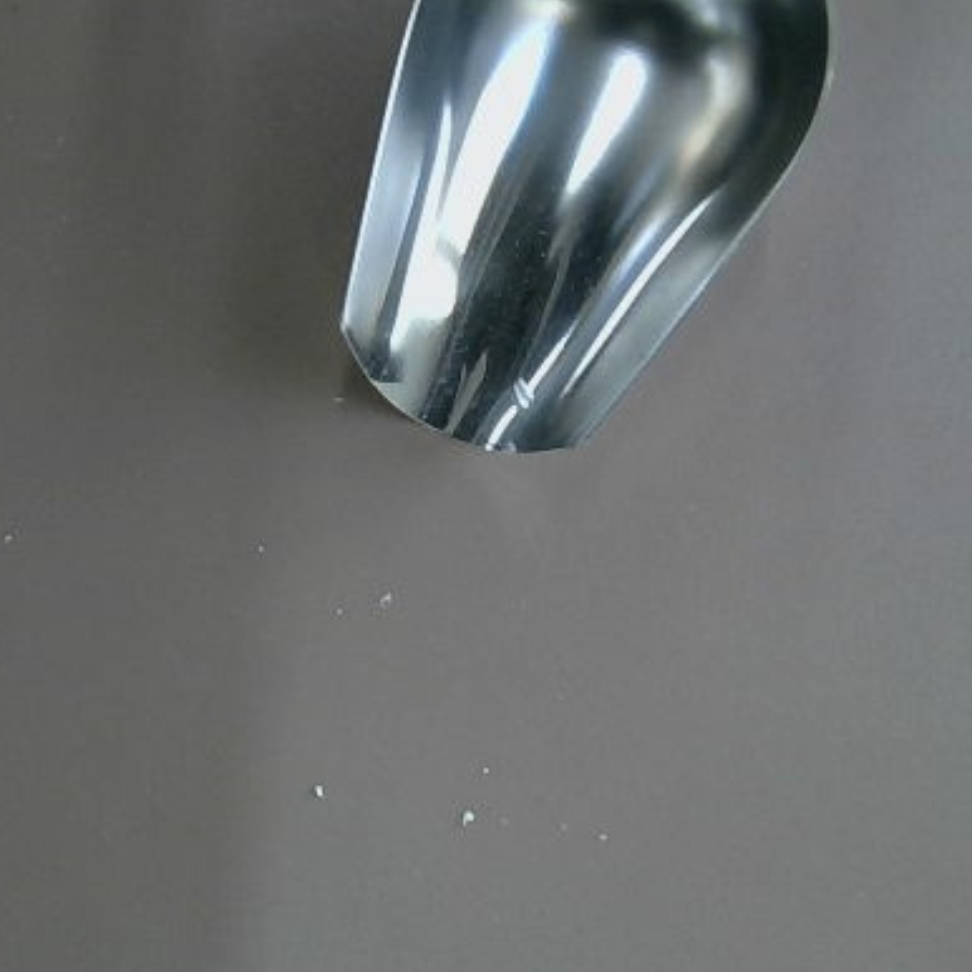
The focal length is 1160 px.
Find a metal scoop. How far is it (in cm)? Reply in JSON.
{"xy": [613, 76], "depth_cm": 28.7}
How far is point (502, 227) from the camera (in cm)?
28.8
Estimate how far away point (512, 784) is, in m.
0.32
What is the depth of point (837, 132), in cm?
31.1
